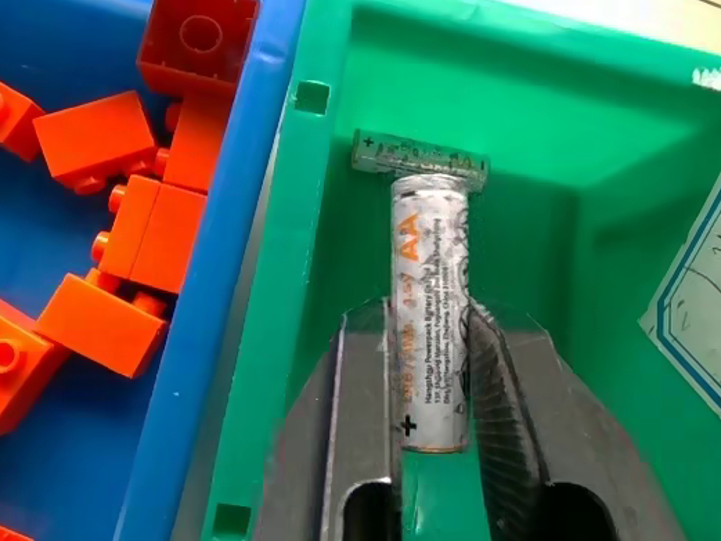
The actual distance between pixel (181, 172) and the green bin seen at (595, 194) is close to 13cm.
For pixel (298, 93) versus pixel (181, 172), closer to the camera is pixel (298, 93).
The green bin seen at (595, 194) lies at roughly 18cm from the camera.
